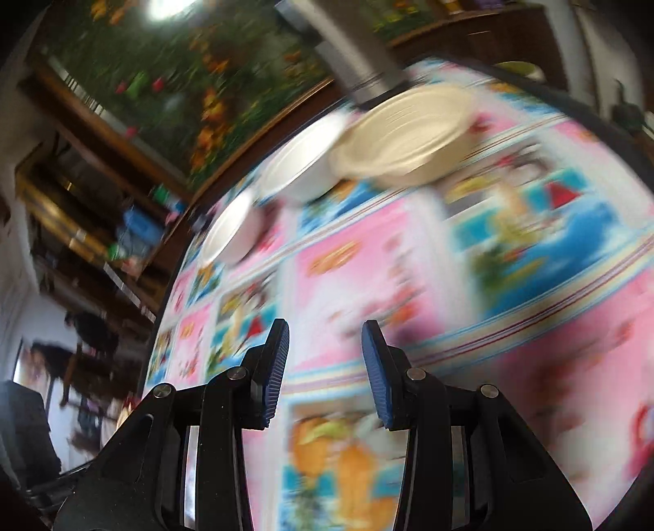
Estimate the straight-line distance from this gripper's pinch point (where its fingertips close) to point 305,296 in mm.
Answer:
93

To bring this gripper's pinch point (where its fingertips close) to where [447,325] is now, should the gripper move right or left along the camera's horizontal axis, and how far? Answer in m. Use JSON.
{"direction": "right", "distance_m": 0.070}

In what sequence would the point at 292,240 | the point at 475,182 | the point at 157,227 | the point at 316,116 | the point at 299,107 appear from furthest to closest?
the point at 157,227, the point at 299,107, the point at 316,116, the point at 292,240, the point at 475,182

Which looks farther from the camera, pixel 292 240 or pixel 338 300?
pixel 292 240

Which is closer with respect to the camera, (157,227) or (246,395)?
(246,395)

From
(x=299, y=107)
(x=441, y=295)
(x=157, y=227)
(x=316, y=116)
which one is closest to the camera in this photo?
(x=441, y=295)

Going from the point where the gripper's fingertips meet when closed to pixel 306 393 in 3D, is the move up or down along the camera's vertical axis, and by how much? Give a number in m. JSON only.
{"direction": "down", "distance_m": 0.054}

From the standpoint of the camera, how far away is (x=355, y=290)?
189 mm

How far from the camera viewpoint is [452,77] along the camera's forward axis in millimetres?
269

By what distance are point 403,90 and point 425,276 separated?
1.144 ft

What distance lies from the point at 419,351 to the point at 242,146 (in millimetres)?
1326

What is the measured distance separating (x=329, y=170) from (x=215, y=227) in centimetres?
23.0

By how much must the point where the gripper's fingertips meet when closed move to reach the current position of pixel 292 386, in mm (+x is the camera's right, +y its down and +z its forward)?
(-25, 54, 47)

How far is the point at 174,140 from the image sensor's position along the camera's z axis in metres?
1.144

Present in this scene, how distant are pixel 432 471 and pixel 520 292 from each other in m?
0.114

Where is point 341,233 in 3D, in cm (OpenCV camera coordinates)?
(1.6, -3.2, 23.6)

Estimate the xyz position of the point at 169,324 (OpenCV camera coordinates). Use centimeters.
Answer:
(-31.7, 11.7, 43.9)

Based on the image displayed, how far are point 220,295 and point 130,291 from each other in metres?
2.189

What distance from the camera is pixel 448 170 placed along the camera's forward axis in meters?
0.175

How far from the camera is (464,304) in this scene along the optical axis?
0.425 ft

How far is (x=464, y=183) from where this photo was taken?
0.559 ft

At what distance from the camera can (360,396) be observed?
0.459 ft

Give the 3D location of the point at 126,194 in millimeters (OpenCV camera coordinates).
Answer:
(-1600, -590, 1516)

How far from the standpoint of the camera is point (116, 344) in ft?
7.301

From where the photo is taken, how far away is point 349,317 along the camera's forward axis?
0.588ft

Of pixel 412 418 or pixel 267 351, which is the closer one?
pixel 412 418

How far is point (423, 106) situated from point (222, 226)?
338 millimetres
